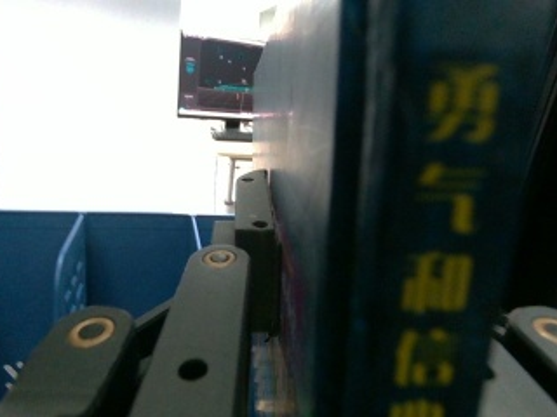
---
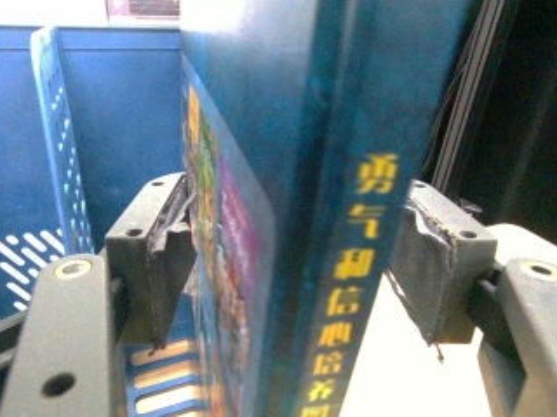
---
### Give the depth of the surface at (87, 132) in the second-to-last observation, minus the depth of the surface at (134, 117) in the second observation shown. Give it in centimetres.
125 centimetres

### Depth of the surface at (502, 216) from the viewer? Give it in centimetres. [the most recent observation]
about 153 centimetres

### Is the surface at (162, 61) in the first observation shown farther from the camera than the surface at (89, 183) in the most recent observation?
yes

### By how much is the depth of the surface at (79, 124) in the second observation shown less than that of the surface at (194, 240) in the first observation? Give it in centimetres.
4 centimetres

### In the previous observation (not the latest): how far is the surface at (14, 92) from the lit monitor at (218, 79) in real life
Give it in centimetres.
about 78 centimetres

